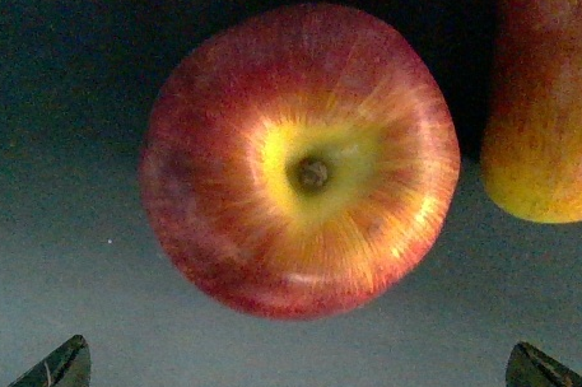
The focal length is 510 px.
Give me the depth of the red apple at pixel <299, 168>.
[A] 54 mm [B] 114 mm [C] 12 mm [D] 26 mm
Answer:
B
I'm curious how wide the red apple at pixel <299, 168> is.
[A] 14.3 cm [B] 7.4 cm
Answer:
B
